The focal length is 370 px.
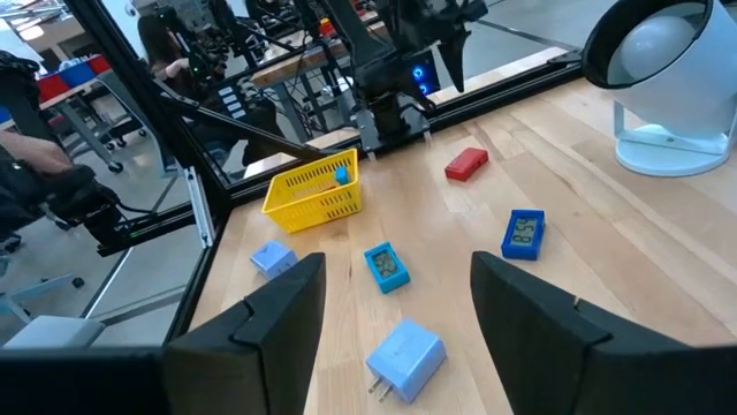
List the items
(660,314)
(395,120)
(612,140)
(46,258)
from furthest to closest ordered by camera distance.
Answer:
(46,258), (395,120), (612,140), (660,314)

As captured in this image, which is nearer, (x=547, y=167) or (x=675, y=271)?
(x=675, y=271)

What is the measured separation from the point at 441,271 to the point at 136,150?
17.198 feet

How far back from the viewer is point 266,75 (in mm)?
1820

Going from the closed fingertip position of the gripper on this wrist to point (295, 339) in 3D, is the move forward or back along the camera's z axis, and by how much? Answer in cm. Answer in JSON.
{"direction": "back", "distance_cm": 3.4}

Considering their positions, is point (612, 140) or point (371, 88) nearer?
point (612, 140)

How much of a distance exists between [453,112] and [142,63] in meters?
0.532

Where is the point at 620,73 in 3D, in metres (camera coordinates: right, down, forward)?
(0.265, -0.139, 0.387)

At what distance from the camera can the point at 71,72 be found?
12.072ft

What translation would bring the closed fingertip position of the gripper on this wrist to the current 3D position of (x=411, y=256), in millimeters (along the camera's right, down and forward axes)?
(43, 43, 343)

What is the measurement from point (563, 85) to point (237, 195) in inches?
25.12

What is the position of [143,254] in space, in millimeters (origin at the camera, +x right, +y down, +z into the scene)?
(-1563, 337, 2585)

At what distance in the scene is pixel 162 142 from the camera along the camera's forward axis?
0.652m

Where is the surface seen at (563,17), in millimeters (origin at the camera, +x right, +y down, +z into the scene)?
(1868, -1787, 3520)

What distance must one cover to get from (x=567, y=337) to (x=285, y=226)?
1.761 feet

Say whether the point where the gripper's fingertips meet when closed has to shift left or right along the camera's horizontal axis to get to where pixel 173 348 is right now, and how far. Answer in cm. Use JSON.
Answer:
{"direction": "left", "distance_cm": 3.0}

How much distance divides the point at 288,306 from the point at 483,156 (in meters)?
0.521

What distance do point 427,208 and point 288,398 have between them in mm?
456

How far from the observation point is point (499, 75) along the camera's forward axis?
0.774m

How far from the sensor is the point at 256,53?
7.147ft

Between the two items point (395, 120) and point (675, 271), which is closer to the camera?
point (675, 271)

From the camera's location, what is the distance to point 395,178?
60.9 cm

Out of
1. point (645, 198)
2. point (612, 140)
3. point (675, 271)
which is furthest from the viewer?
point (612, 140)

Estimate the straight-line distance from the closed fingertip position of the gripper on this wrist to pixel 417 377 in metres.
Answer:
0.236

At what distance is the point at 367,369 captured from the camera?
350 millimetres

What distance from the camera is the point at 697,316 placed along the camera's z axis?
0.287m

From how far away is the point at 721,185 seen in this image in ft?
1.232
